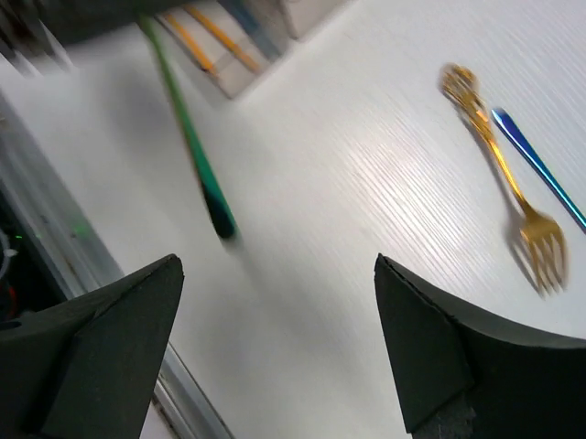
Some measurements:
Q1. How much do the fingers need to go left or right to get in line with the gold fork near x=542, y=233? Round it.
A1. Right by 19 centimeters.

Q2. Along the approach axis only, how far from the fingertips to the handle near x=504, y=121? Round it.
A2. About 17 centimeters.

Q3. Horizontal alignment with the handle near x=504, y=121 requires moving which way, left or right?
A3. Right.

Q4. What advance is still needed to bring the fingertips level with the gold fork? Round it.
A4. About 8 centimeters.

